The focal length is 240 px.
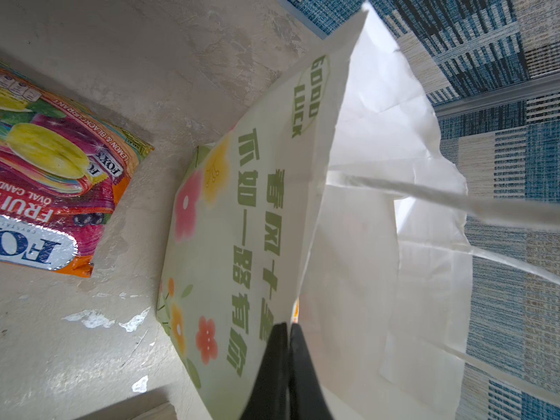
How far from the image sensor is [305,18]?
44.1 cm

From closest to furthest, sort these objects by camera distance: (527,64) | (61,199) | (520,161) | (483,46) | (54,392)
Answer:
1. (61,199)
2. (54,392)
3. (483,46)
4. (527,64)
5. (520,161)

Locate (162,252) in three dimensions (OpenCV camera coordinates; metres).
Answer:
(-0.141, 0.047, 0.288)

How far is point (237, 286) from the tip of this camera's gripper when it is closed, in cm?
3.9

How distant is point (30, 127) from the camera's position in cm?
19.3

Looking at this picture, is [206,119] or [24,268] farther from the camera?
[206,119]

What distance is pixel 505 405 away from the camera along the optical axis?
582 mm

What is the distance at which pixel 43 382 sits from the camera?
23.2 centimetres

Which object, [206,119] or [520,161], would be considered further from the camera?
[520,161]

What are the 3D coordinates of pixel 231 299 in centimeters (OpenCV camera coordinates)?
(-2.6, 4.5, 12.9)

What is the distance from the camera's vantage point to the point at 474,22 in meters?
0.433

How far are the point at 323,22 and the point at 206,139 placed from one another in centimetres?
35.6

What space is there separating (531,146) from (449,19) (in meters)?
0.393

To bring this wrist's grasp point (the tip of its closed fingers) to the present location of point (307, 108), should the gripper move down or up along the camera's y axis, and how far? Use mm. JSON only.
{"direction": "up", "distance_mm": 87}

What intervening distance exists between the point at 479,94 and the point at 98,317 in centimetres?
94.5

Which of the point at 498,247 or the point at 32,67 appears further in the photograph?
the point at 498,247

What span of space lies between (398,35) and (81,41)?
21.57 inches

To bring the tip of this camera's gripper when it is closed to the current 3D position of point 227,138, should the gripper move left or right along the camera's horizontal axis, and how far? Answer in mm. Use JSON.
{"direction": "left", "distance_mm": 36}

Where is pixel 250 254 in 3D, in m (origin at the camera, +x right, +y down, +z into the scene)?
(-0.014, 0.020, 0.115)

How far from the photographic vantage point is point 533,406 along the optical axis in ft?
1.785

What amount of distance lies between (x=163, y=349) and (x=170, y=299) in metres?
0.105

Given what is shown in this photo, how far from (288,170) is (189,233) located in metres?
0.137

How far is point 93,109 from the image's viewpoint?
245 mm

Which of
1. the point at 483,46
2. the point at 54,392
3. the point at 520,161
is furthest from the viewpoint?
the point at 520,161

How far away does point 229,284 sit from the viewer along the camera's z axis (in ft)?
0.434

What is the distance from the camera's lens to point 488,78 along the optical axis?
579mm

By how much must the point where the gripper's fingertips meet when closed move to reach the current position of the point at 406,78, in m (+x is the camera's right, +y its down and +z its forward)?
(0.066, -0.114, 0.025)
